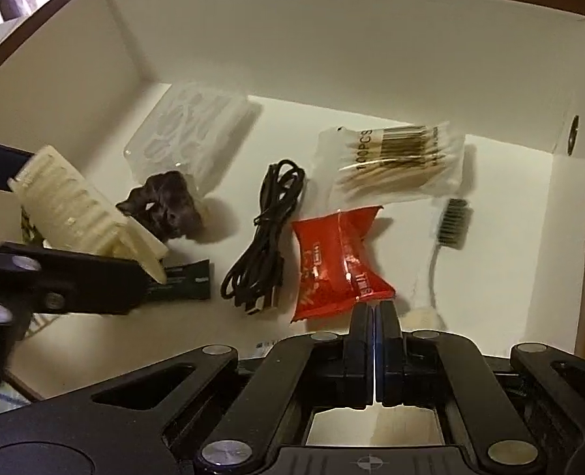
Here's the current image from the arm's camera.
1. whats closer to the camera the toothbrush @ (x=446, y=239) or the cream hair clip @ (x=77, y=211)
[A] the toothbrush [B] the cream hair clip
B
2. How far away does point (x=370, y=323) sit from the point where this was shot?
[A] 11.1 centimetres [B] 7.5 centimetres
A
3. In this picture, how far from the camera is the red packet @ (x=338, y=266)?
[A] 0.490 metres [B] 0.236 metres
B
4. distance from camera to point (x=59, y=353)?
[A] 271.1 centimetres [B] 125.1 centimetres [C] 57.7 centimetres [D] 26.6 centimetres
D
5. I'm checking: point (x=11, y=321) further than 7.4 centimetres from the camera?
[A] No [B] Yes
B
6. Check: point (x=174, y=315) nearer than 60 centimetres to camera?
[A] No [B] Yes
B
